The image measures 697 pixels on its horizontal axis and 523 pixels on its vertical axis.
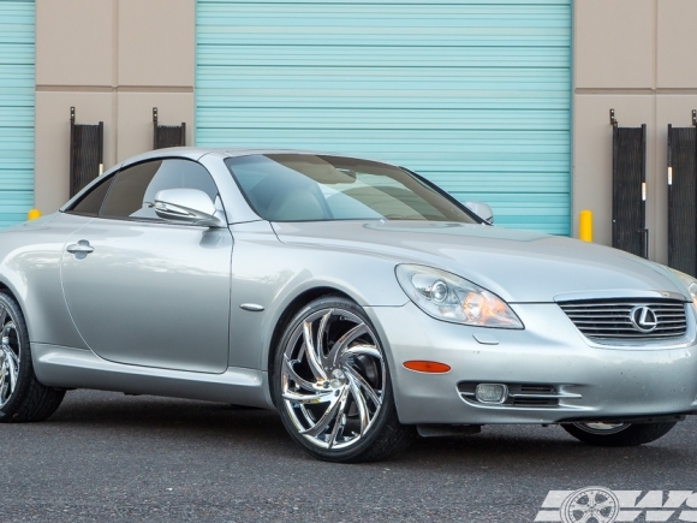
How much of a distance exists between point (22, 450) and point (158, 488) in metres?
1.29

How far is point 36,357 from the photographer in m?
7.06

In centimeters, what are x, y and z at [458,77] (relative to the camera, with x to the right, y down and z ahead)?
(108, -180, 1418)

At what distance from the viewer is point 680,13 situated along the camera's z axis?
552 inches

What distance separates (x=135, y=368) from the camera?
6.63m

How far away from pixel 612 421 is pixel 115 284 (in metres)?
2.46

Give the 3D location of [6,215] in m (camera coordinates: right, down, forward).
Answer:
(-3.29, -0.44, 13.88)

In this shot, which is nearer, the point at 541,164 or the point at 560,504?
the point at 560,504

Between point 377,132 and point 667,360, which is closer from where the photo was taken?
point 667,360

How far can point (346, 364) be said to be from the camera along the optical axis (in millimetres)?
5671

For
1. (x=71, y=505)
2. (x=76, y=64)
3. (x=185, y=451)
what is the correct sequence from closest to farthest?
(x=71, y=505), (x=185, y=451), (x=76, y=64)

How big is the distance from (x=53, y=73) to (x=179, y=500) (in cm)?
957

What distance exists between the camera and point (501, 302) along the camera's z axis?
17.6ft

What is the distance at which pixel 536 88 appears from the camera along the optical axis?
557 inches

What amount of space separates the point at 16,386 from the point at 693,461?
330cm

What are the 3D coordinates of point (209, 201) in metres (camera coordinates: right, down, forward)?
(-0.60, -0.26, 6.29)

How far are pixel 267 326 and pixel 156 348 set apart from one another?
30.2 inches

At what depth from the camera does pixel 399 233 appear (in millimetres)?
6014

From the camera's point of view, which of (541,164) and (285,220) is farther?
(541,164)

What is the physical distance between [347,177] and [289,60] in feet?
24.4

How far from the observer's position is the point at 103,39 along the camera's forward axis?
13.8m

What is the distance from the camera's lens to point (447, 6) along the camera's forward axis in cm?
1419

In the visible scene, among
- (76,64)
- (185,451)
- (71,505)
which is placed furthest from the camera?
(76,64)
